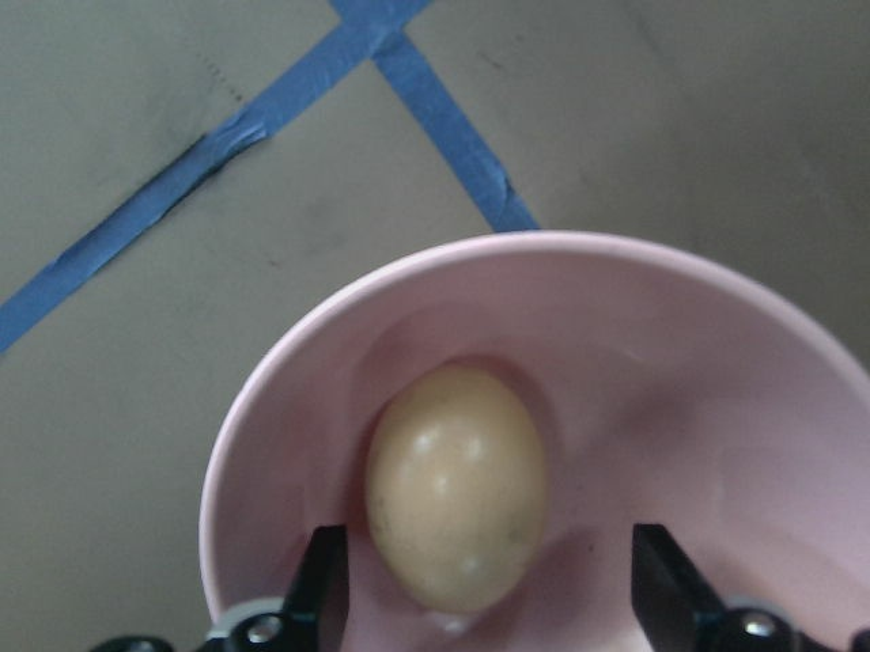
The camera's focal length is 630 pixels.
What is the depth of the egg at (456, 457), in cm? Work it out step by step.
Actual size ≈ 5.8 cm
Endpoints: (456, 364), (456, 613)
Size in the image = 613 - 364 = 249 px
Distance from the camera = focal length · actual size / size in the image = 630 · 5.8 / 249 = 14.7 cm
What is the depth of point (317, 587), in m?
0.123
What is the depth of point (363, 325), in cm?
12.4
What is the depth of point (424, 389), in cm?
15.0
